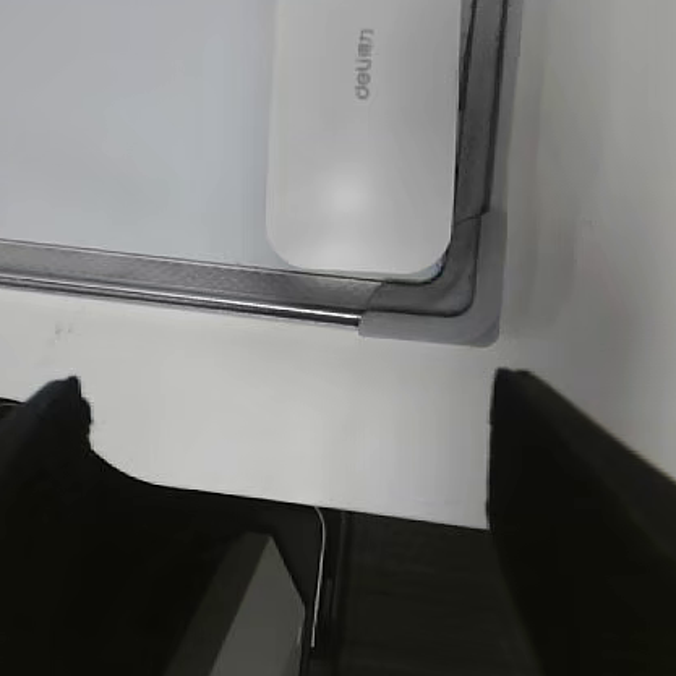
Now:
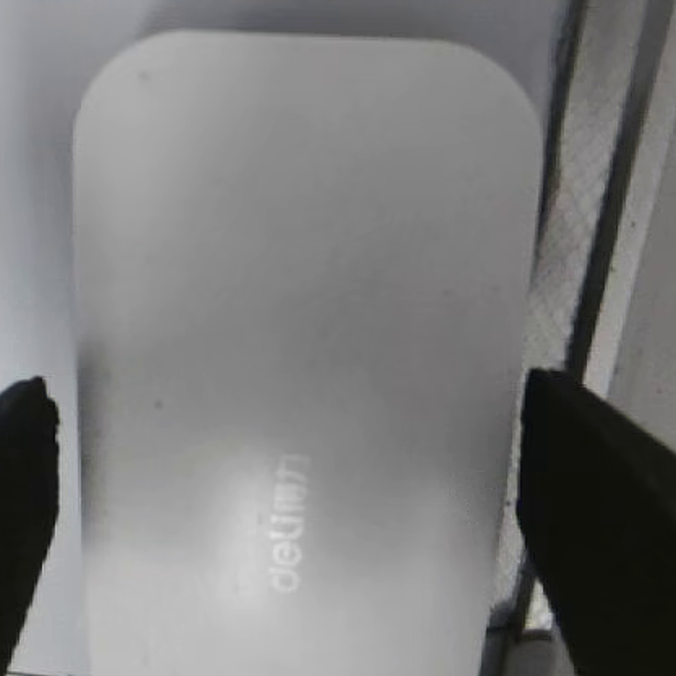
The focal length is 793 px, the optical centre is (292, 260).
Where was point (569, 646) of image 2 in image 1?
on the gripper
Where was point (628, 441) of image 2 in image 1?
on the gripper
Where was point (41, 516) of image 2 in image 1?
on the gripper
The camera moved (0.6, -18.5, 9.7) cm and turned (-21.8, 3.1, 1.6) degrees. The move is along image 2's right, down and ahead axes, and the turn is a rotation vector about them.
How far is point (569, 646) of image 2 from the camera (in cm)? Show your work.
Same point in image 1: it moves with the camera, so can't triangulate
Depth by eye ≈ 10.4 cm
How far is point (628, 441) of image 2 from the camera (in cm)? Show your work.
Same point in image 1: it moves with the camera, so can't triangulate
Depth by eye ≈ 9.6 cm
